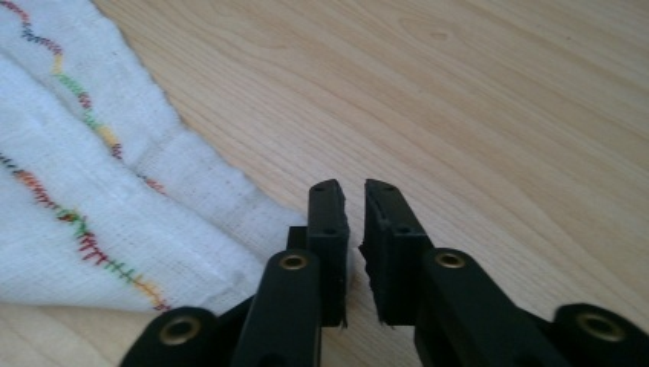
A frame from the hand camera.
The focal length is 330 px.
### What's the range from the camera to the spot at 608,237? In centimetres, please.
13.4 centimeters

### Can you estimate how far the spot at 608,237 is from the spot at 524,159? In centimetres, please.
4.4 centimeters

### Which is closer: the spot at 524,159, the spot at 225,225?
the spot at 225,225

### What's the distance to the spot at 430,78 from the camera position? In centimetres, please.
16.7 centimeters

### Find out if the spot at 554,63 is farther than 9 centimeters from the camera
yes

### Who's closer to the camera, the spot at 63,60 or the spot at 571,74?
the spot at 63,60

